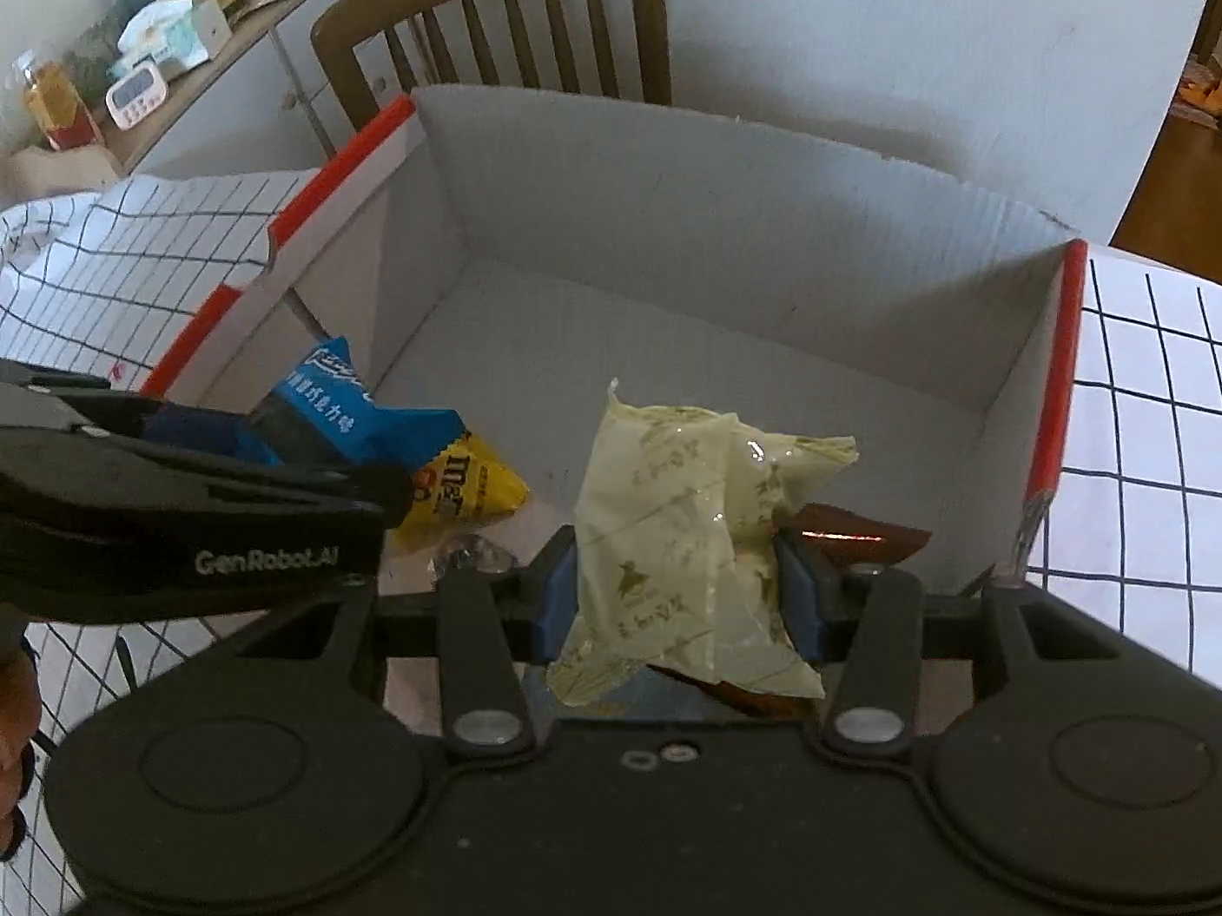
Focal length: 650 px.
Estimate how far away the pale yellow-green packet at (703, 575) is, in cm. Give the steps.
True span ≈ 5.5 cm
Opposite edges: (686, 676), (731, 413)
Apparent span = √((731 − 686)² + (676 − 413)²) = 267 px
Depth = focal length × true span / apparent span = 650 × 5.5 / 267 = 13.4 cm
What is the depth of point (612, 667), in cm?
12.5
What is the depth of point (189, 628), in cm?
22.9
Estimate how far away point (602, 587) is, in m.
0.13
